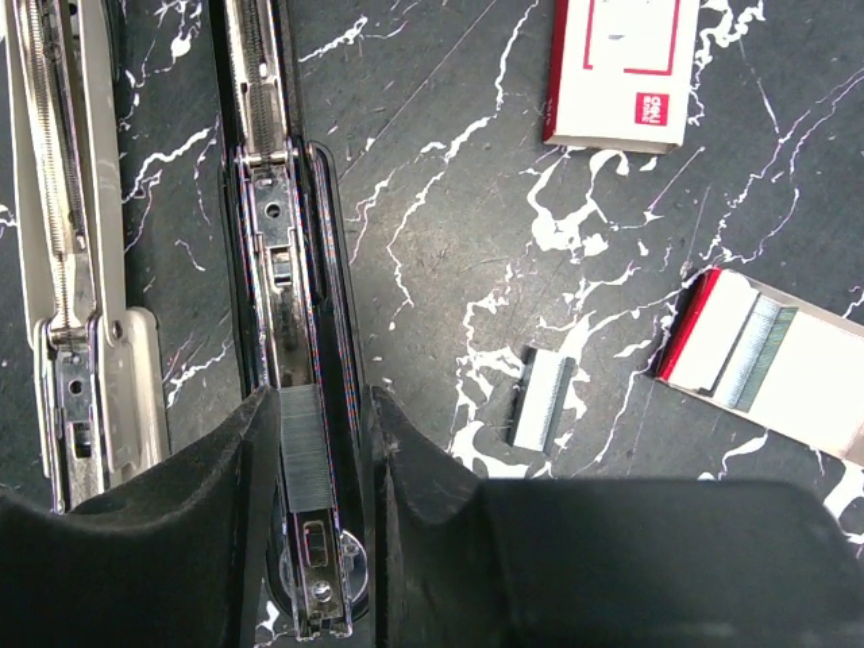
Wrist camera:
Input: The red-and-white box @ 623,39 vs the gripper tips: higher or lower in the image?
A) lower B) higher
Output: B) higher
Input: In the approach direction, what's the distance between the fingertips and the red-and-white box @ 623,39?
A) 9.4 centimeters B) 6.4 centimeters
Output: A) 9.4 centimeters
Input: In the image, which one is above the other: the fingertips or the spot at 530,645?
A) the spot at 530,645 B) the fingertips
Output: B) the fingertips
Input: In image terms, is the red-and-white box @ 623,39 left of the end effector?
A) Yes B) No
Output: B) No
